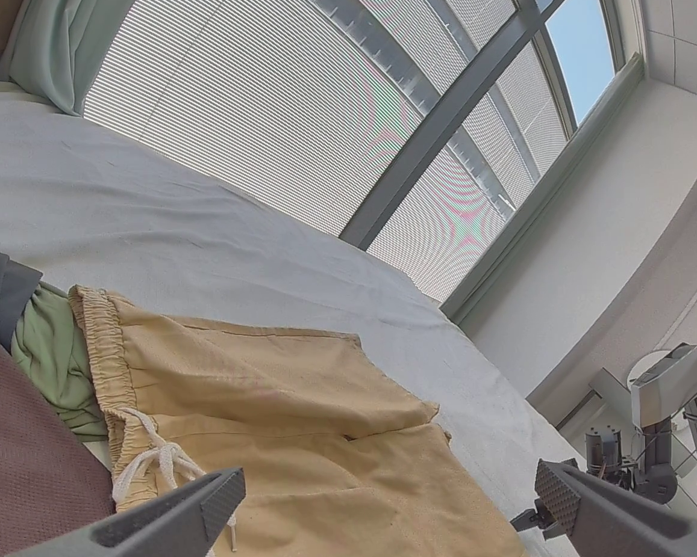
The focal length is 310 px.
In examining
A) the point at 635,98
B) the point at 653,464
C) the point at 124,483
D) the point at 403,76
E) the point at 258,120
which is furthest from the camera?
the point at 635,98

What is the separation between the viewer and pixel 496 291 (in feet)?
6.868

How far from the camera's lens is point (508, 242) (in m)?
1.998

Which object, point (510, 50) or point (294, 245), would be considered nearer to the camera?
point (294, 245)

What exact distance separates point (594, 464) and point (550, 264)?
6.246 ft

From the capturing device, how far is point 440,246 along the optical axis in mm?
1912

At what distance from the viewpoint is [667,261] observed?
1773 mm

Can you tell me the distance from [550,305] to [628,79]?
1.934 m

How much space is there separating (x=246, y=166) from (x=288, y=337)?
97.3 cm

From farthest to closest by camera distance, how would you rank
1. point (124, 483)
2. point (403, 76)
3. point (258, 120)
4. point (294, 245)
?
1. point (403, 76)
2. point (258, 120)
3. point (294, 245)
4. point (124, 483)

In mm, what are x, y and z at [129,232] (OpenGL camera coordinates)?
(-337, 77, -433)

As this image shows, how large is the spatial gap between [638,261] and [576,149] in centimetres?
90.1

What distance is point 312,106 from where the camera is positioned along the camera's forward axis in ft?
3.935

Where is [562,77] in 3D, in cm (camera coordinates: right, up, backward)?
(134.2, 137.1, -157.8)

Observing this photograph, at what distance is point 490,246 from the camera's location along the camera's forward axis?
2.049 meters

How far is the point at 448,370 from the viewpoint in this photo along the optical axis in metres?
0.796

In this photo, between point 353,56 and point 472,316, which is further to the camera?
point 472,316

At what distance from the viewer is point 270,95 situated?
1094 mm

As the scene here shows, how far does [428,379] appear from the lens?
26.04 inches

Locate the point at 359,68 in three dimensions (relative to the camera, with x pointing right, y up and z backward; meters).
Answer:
(0.030, 0.884, -1.188)

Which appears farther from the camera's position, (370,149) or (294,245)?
(370,149)

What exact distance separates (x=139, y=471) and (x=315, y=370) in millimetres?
267

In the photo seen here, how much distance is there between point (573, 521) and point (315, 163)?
1443 mm
